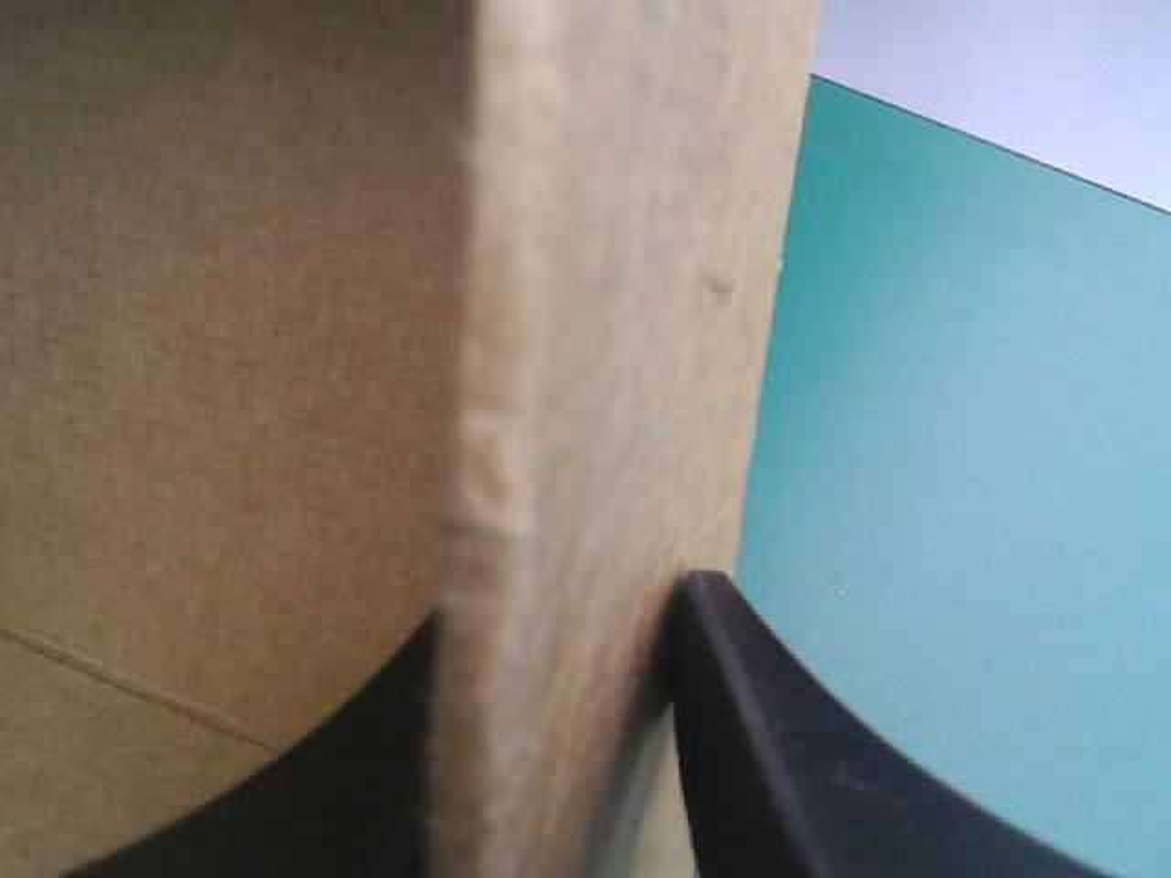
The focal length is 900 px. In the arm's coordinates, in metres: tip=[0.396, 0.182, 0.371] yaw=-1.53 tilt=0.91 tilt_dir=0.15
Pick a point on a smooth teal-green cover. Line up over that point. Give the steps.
Smooth teal-green cover: at (957, 549)
Spot straight below the gripper: (674, 846)
Gap right in the picture: about 0.132 m
Gap up in the picture: about 0.121 m
Picture right, in the arm's axes = (cos(yaw), sin(yaw)) = (cos(-1.53), sin(-1.53)) = (0.041, -0.999)
Picture up, in the arm's axes = (-sin(yaw), cos(yaw)) = (0.999, 0.041)
Move = gap right * picture right + gap up * picture up = 0.132 * (0.041, -0.999) + 0.121 * (0.999, 0.041) = (0.126, -0.127) m
Goal = tip + move = (0.396, 0.182) + (0.126, -0.127) = (0.522, 0.055) m
Length of the move = sqrt(0.126^2 + (-0.127)^2) = 0.179 m
Lined up before the move (within 0.02 m)? 0.179 >= 0.02, so no
